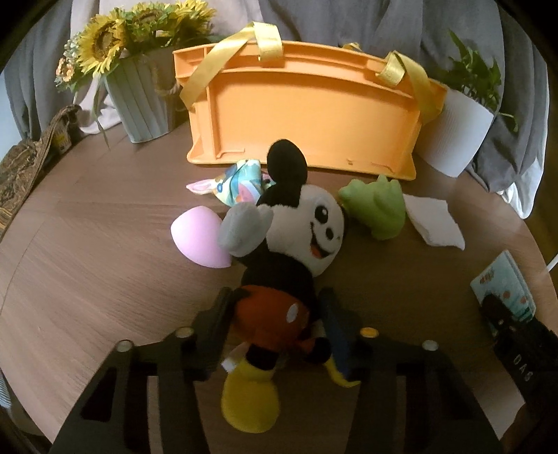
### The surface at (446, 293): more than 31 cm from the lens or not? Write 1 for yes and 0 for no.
0

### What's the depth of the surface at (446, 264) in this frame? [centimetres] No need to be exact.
~16 cm.

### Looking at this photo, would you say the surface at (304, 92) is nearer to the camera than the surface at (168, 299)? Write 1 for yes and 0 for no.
0

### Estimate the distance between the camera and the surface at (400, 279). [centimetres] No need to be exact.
~15 cm.

